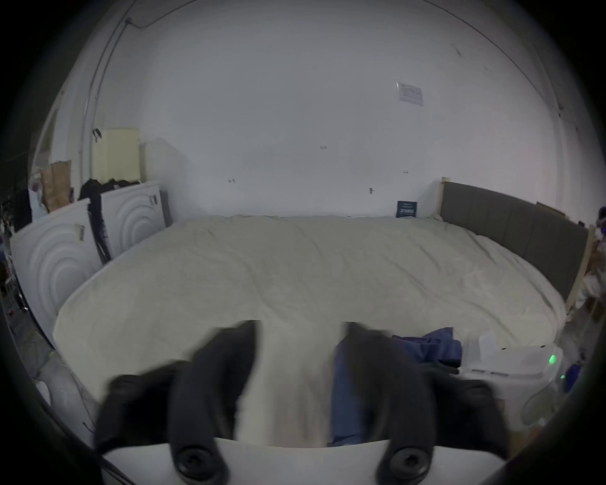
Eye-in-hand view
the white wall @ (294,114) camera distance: 100.0 centimetres.
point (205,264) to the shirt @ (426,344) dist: 63.4 centimetres.
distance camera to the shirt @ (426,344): 22.9 centimetres.
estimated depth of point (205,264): 54.6 centimetres.
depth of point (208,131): 103.1 centimetres.
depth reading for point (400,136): 101.9 centimetres.
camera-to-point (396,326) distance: 31.9 centimetres.
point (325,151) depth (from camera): 109.2 centimetres.
